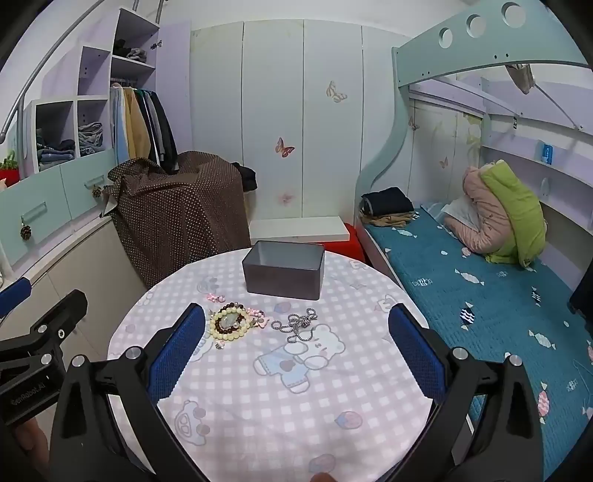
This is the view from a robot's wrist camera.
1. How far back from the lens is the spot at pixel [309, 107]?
Around 1295 millimeters
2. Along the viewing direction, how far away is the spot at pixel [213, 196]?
Around 903 millimeters
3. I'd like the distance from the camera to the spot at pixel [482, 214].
Around 976 millimeters
